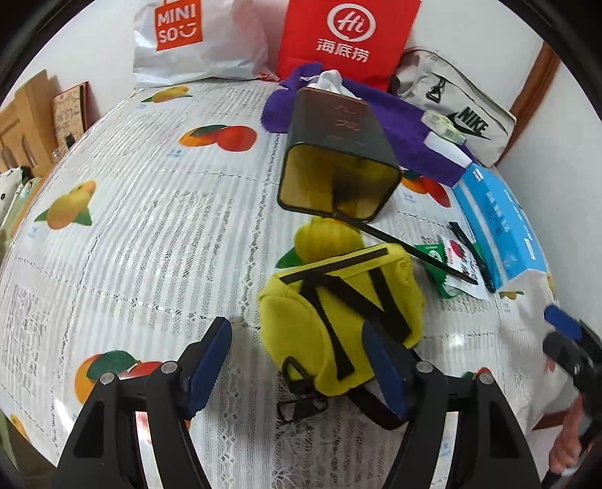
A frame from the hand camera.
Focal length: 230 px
Distance from camera: which is greater, the purple towel at column 398, row 116 or the dark tin at column 338, row 150?
Answer: the purple towel
pixel column 463, row 175 further than 10 centimetres from cam
Yes or no?
Answer: yes
Determine whether pixel column 188, row 236 or pixel column 400, row 298 is closer to the camera.
Answer: pixel column 400, row 298
From where the camera stands, is pixel column 293, row 175 or pixel column 377, row 312 closer?
Answer: pixel column 377, row 312
What is the depth value of pixel column 177, row 315 (centimeters)? A rough figure will do. Say it as you would aloud.
Answer: twelve centimetres
From where this photo was taken, how far away is pixel column 150, row 367 (centimeters)? A rough figure will do. Say it as you would aloud.
Answer: ten centimetres
